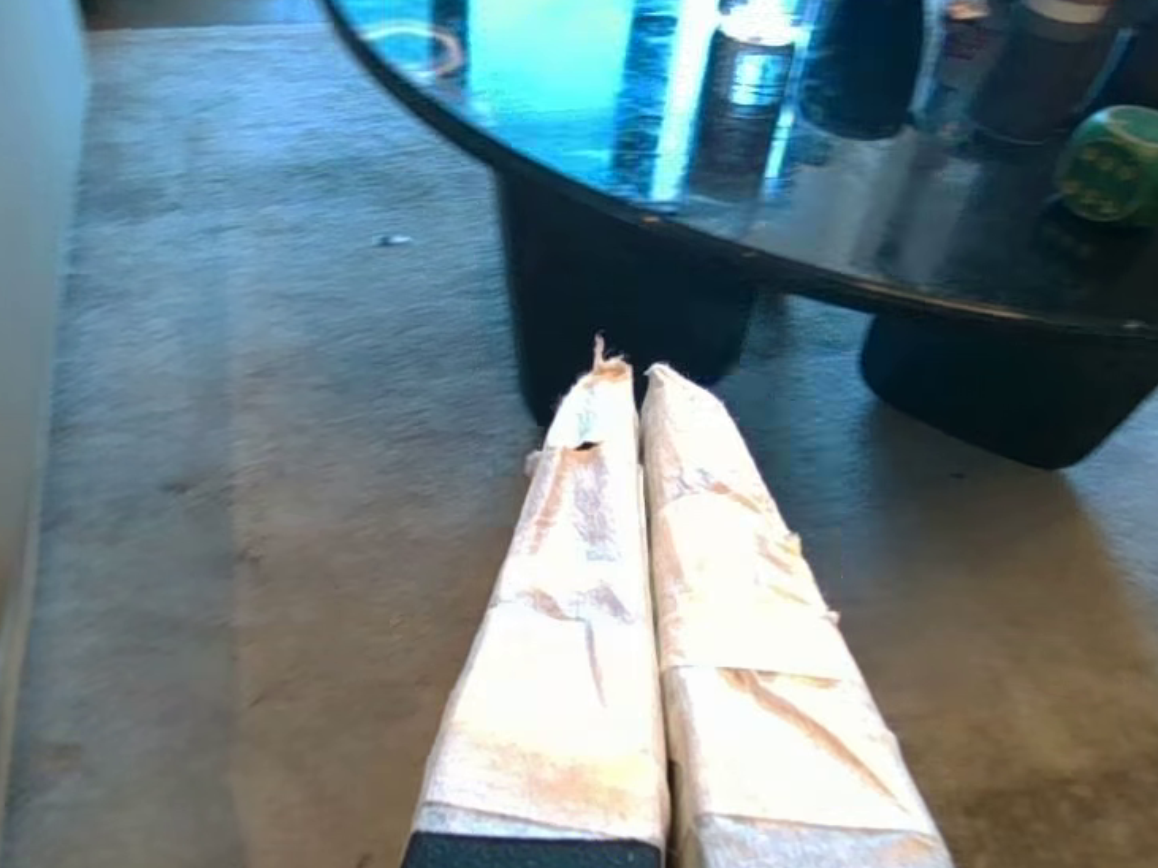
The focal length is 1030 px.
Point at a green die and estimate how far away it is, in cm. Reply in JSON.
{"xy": [1123, 165], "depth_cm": 55.1}
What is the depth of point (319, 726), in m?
0.819
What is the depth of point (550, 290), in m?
0.897
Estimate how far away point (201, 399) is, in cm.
105.5
